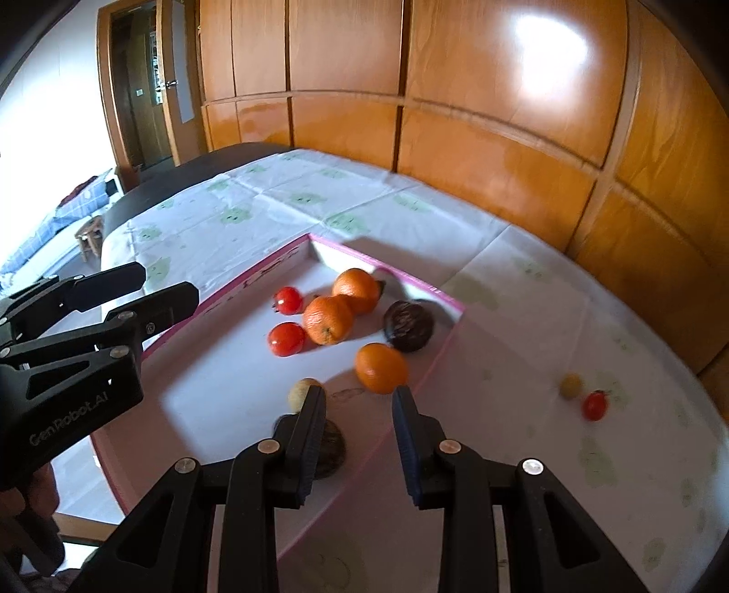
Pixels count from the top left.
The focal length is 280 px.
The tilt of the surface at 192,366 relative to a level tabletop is 1 degree.
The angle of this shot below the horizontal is 45 degrees.
